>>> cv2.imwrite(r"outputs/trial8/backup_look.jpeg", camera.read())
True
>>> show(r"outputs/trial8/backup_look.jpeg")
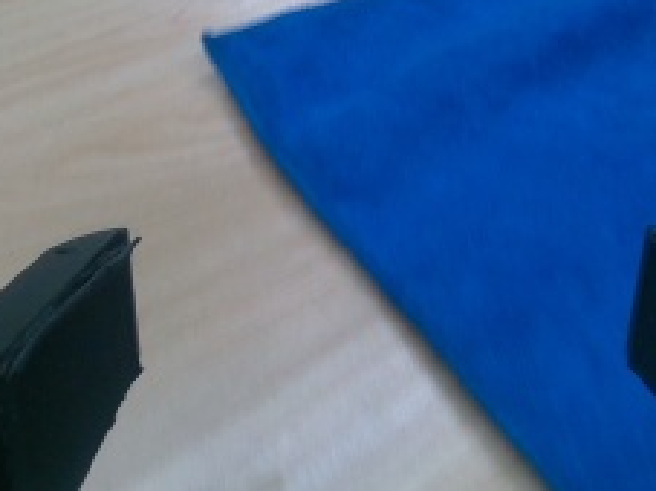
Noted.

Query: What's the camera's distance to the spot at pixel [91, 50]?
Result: 0.240 meters
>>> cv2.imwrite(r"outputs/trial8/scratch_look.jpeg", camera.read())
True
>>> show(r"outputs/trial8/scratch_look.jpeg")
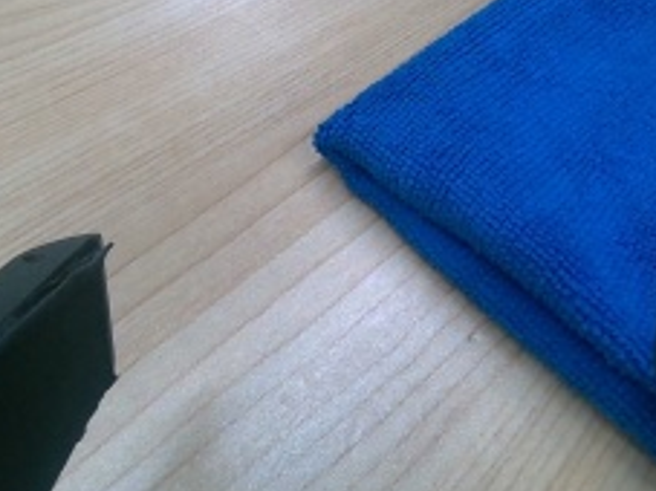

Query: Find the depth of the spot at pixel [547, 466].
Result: 0.128 meters
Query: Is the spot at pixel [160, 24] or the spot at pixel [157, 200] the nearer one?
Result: The spot at pixel [157, 200]
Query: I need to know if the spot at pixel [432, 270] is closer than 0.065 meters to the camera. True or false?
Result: False
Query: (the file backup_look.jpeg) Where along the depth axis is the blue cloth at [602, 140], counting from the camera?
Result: 0.229 meters
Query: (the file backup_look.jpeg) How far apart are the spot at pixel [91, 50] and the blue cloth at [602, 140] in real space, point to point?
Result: 0.196 meters
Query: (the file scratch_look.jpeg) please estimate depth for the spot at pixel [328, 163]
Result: 0.163 meters
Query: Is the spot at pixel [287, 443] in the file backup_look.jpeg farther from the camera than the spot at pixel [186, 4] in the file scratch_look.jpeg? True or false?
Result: False
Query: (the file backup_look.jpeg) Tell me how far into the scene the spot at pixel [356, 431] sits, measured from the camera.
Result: 0.167 meters
